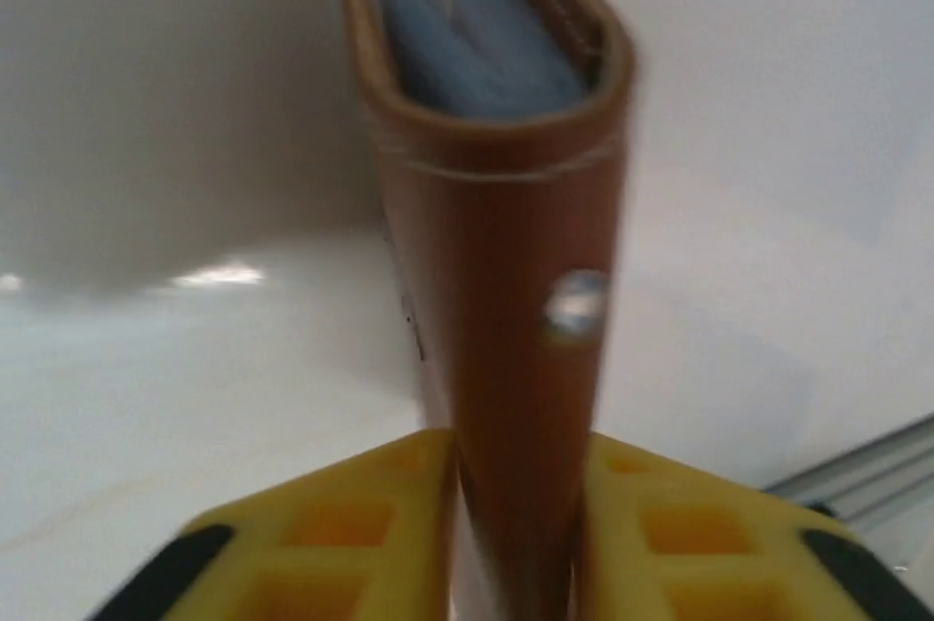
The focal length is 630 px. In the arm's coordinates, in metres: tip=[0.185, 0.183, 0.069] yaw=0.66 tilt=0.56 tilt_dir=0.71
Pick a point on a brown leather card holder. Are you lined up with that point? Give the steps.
Brown leather card holder: pixel (518, 239)
Going straight down, the gripper lands at: (380, 301)
Error right in the picture ≈ -0.011 m (as if seen from straight overhead; perspective puts the point's pixel right of the landing spot)
Error up in the picture ≈ 0.046 m
Picture right, in the arm's axes = (cos(yaw), sin(yaw)) = (cos(0.66), sin(0.66)) = (0.790, 0.613)
Picture up, in the arm's axes = (-sin(yaw), cos(yaw)) = (-0.613, 0.790)
Move = error right · picture right + error up · picture up = -0.011 · (0.790, 0.613) + 0.046 · (-0.613, 0.790) = (-0.037, 0.030) m
Target = tip + move = (0.185, 0.183) + (-0.037, 0.030) = (0.148, 0.213) m
Distance to move = √((-0.037)² + 0.030²) = 0.048 m
Lined up (within 0.02 m)? 0.048 ≥ 0.02, so no
